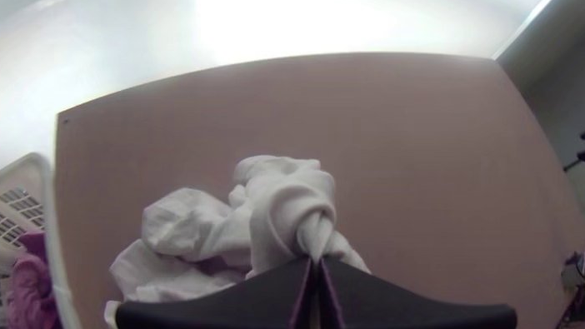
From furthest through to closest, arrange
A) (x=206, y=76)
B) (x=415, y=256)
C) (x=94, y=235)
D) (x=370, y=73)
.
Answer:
(x=370, y=73) → (x=206, y=76) → (x=415, y=256) → (x=94, y=235)

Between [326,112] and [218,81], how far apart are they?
0.620ft

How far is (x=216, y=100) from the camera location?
1.453 feet

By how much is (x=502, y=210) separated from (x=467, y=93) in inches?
12.20

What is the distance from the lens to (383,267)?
36.9cm

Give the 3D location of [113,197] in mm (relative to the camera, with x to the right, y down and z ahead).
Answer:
(-247, 40, 339)

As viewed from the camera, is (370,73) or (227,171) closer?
(227,171)

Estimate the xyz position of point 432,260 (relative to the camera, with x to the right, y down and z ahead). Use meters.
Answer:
(0.216, 0.146, 0.388)

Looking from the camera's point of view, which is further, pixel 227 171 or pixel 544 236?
pixel 544 236

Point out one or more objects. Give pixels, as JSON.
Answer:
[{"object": "white basket", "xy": [51, 249]}]

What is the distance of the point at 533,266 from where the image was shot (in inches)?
16.59

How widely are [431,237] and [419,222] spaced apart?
32 millimetres

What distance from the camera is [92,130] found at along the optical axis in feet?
1.230

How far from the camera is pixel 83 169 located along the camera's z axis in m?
0.345

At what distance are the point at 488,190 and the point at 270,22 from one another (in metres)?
0.570

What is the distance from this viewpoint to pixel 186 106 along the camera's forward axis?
42.8 cm

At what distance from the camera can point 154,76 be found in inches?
21.56

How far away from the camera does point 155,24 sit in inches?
18.03
